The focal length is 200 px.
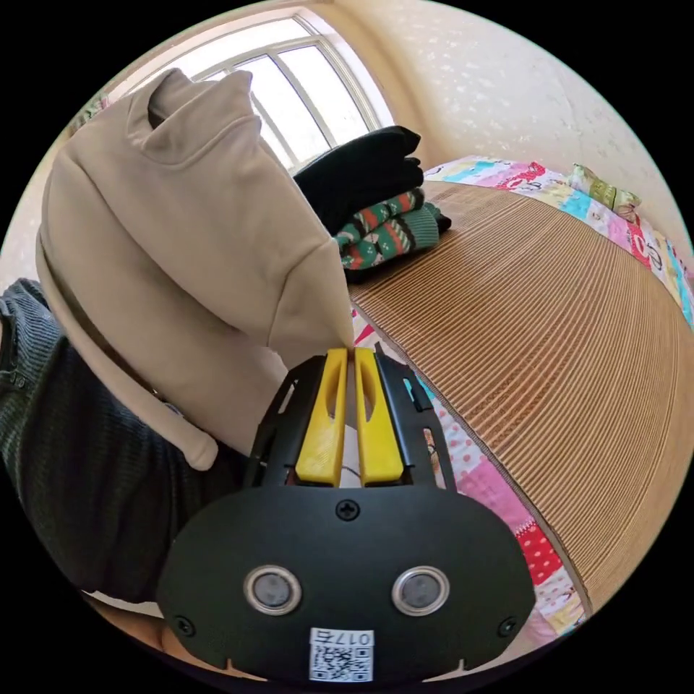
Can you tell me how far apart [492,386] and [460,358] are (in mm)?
67

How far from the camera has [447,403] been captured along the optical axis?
0.265m

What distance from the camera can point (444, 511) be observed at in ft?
0.135

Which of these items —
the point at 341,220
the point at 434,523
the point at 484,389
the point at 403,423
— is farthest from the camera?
the point at 341,220

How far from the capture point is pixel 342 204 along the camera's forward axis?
34.8cm

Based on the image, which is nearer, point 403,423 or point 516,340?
point 403,423

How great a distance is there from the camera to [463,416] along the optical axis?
0.247 meters

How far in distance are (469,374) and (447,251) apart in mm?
339

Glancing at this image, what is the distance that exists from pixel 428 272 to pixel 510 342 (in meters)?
0.240

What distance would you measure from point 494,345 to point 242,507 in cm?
36.6

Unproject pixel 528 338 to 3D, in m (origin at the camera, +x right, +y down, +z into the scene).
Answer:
(0.310, -0.025, 0.261)

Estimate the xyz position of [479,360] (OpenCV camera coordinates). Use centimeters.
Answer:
(21.2, 1.1, 28.0)

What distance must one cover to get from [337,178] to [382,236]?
156 mm

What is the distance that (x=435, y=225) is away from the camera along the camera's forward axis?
417 millimetres

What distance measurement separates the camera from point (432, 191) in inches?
26.27

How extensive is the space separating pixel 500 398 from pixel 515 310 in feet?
0.605

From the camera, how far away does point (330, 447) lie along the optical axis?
67 millimetres

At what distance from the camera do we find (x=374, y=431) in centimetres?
7.2

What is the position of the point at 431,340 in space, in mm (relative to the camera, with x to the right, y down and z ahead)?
(148, -23, 329)

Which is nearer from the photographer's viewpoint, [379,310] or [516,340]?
[516,340]

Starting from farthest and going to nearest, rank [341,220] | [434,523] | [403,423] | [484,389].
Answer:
[341,220] → [484,389] → [403,423] → [434,523]

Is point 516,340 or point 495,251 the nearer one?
point 516,340

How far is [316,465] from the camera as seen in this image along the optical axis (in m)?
0.061
